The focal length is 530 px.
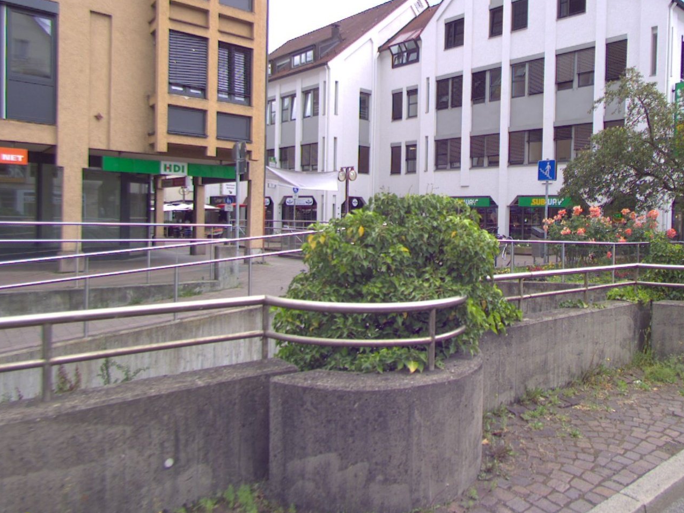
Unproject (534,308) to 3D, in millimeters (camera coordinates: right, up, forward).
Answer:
(4310, -1123, 11595)

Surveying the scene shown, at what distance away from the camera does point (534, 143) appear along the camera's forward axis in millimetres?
25682

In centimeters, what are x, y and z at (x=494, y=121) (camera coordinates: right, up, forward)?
(800, 676, 2680)

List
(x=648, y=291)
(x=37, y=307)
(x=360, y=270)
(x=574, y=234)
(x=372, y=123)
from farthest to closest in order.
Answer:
1. (x=372, y=123)
2. (x=574, y=234)
3. (x=37, y=307)
4. (x=648, y=291)
5. (x=360, y=270)

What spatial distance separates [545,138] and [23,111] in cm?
2064

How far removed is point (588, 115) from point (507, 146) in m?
4.33

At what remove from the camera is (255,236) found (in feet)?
32.4

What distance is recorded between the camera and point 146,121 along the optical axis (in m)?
14.4

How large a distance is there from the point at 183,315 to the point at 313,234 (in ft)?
24.8

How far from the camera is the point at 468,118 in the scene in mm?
27956

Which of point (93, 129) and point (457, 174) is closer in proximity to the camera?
point (93, 129)

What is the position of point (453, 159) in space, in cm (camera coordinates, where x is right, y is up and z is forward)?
(686, 577, 3202)

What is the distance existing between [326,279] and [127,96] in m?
12.7

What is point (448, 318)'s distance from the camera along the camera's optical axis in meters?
11.9

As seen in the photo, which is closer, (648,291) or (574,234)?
(648,291)

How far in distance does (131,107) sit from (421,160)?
19404 millimetres

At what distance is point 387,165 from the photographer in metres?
34.1

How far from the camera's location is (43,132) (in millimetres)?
13278

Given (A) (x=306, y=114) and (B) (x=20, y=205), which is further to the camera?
(A) (x=306, y=114)

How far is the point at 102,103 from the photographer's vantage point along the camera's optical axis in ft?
45.7

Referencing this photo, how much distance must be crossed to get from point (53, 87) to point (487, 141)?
20088 mm

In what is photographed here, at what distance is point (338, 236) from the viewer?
364cm

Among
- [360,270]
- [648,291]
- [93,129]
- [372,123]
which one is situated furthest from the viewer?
[372,123]
